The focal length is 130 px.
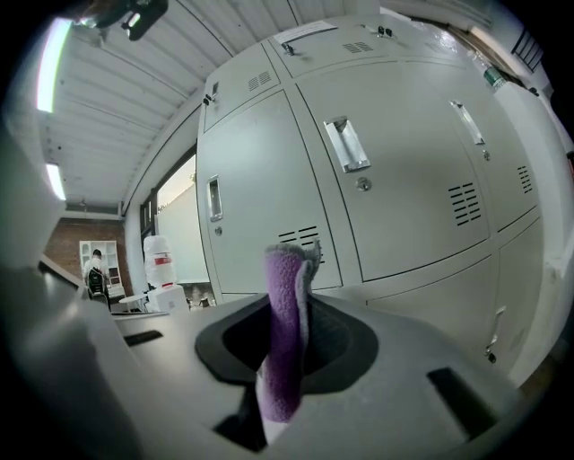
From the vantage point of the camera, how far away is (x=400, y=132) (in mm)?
154

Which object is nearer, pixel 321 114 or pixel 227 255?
pixel 321 114

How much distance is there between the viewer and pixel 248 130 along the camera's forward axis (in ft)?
0.843

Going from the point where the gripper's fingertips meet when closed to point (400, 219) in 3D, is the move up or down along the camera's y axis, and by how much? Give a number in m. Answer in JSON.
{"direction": "up", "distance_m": 0.063}

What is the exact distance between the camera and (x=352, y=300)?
0.592ft

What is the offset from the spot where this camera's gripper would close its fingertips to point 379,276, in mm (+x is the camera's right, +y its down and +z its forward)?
(141, 19, 62)

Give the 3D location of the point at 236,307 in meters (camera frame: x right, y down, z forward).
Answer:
(-0.032, 0.051, 0.075)

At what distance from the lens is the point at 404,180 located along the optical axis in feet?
0.513

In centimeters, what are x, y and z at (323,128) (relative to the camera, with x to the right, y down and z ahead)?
(6.1, -16.9, 20.0)

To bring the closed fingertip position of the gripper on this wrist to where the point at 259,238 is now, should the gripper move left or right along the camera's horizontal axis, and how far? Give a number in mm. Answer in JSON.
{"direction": "left", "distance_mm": 43}

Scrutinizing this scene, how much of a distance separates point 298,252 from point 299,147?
196 mm

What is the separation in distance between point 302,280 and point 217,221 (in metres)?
0.258

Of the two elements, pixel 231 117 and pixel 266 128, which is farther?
pixel 231 117

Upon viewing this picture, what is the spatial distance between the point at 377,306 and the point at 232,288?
27.0cm

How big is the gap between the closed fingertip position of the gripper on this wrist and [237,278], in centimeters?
18.7

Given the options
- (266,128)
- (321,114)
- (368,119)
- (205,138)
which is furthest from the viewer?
(205,138)

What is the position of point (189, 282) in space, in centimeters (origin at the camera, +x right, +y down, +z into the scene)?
(-135.7, 77.1, 156.3)

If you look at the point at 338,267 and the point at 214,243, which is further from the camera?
the point at 214,243

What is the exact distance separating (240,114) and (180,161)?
218.6 centimetres

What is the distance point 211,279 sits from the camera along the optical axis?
28.8 centimetres

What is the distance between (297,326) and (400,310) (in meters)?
0.188

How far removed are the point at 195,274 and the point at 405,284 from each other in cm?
198.7

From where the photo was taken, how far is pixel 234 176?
0.868 ft

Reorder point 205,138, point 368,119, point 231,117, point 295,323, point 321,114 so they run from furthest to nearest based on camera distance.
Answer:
point 205,138
point 231,117
point 321,114
point 368,119
point 295,323

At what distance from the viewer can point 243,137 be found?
26.1cm

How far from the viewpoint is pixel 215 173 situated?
28.8cm

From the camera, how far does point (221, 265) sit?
27.5cm
